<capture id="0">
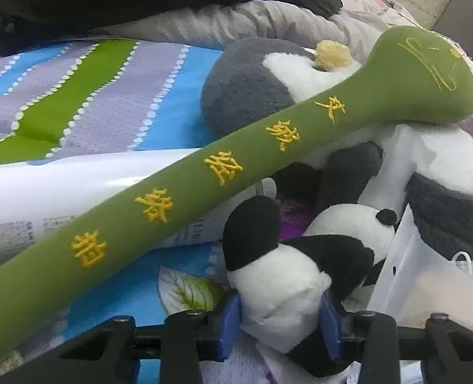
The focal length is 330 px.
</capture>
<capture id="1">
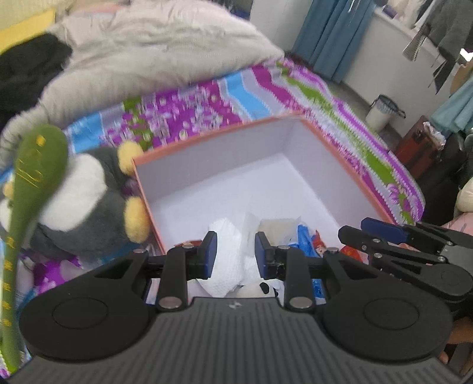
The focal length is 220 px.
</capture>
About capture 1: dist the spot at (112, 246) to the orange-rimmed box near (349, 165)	38 cm
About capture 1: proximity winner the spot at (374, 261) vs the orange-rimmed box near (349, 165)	the spot at (374, 261)
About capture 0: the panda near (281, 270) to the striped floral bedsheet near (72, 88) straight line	27 cm
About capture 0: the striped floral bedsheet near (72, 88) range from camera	29 cm
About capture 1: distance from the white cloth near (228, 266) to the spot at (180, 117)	33 cm
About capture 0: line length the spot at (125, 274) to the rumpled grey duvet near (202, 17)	34 cm
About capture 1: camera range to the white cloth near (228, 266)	31 cm
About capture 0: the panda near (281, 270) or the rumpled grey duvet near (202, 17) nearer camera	the panda
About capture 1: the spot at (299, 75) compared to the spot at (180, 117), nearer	the spot at (180, 117)
